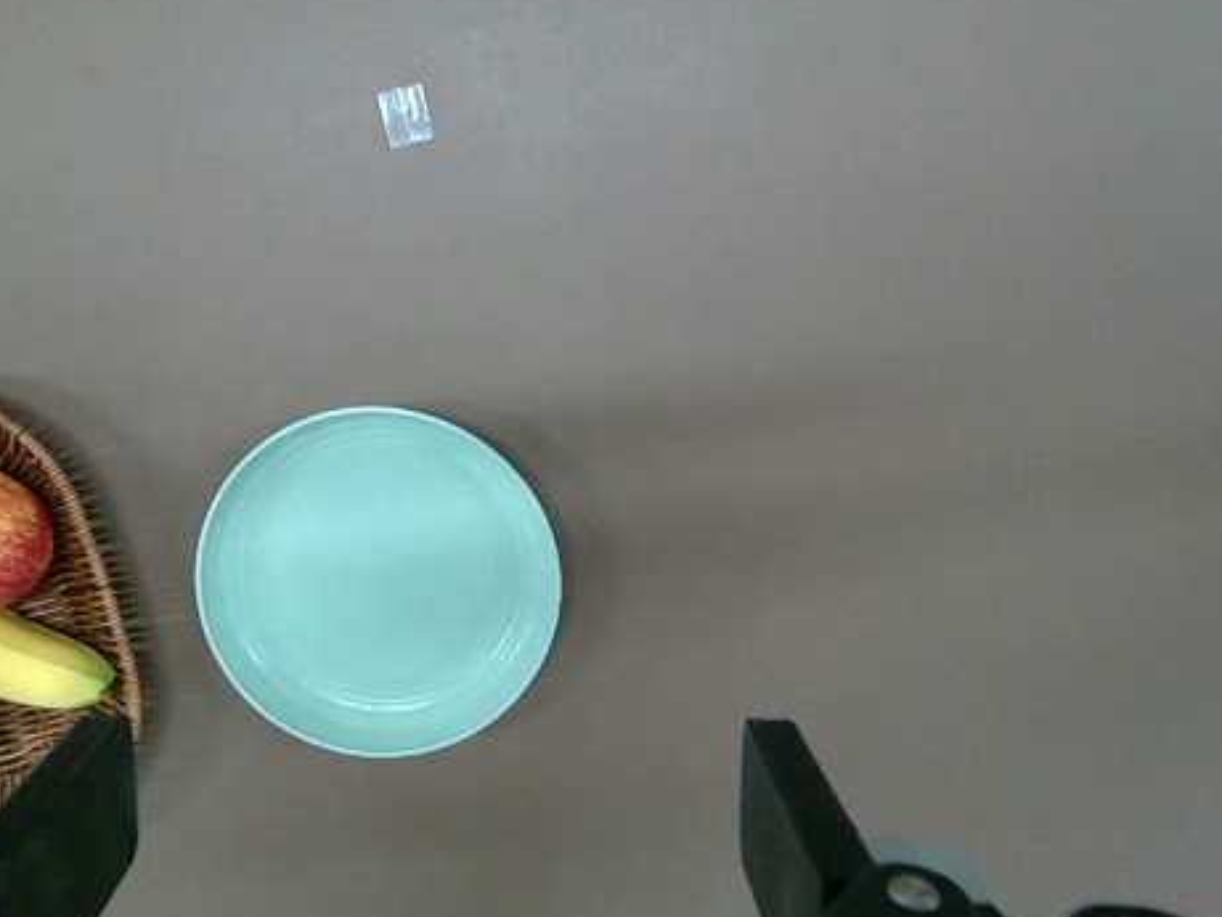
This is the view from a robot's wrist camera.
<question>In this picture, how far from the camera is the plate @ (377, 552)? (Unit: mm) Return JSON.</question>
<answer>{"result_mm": 575}</answer>
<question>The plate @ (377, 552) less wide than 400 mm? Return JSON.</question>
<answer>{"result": true}</answer>
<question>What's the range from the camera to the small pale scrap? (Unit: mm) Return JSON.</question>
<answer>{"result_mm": 547}</answer>
